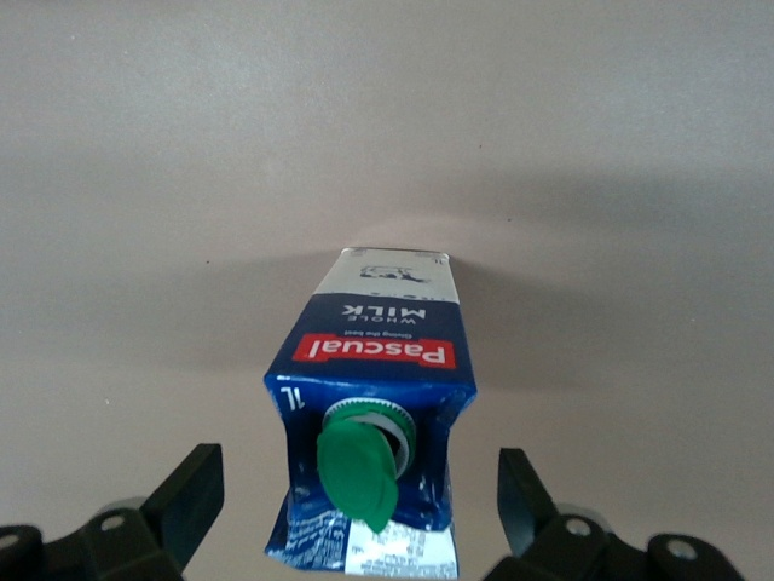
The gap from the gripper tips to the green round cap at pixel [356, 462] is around 3.0 centimeters.
